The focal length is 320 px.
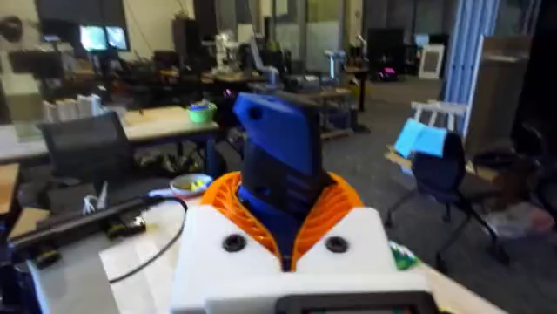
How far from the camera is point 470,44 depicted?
3378mm

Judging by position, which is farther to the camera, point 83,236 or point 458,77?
point 458,77

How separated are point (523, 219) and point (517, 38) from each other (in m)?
1.861

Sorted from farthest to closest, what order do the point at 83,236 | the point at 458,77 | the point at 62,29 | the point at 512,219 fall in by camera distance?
the point at 62,29, the point at 458,77, the point at 512,219, the point at 83,236

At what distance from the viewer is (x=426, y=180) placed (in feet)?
6.237

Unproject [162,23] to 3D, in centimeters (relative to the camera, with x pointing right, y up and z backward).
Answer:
(-200.2, 214.2, -530.4)

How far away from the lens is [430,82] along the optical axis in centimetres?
529.8

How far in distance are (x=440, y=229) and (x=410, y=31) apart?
4442 mm

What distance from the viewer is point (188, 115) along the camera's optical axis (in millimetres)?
2612

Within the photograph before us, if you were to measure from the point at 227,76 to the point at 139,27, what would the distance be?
1.953 metres

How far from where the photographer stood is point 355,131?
13.634ft

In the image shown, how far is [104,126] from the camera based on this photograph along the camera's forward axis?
1.961 meters

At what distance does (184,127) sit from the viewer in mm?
2325

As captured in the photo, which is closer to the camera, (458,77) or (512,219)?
(512,219)

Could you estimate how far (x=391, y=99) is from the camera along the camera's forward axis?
209.06 inches

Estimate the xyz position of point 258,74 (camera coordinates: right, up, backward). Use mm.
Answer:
(-309, 1027, -4199)

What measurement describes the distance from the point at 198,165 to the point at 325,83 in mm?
1870

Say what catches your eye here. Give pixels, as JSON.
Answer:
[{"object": "blue handle", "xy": [278, 161]}]
